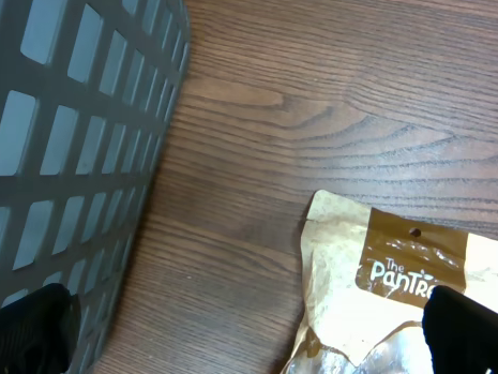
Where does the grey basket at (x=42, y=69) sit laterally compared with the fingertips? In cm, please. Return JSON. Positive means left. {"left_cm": 6.4}
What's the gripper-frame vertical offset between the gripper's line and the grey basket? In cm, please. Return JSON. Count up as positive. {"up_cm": 5.6}
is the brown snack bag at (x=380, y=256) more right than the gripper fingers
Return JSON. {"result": true}
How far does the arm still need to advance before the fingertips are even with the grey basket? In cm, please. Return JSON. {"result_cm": 4.7}
